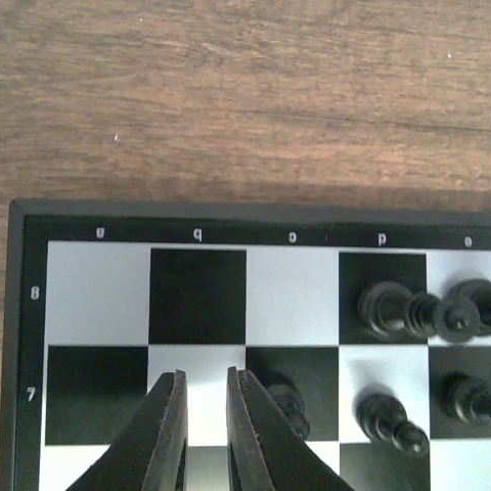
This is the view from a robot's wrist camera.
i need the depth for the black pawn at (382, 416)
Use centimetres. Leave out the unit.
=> 12.5
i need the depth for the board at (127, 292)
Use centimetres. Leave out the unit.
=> 13.0
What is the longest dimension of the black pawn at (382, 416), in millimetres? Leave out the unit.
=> 23
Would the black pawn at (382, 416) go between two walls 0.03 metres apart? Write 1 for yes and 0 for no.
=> 1
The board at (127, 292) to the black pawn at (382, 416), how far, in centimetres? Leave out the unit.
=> 9.0
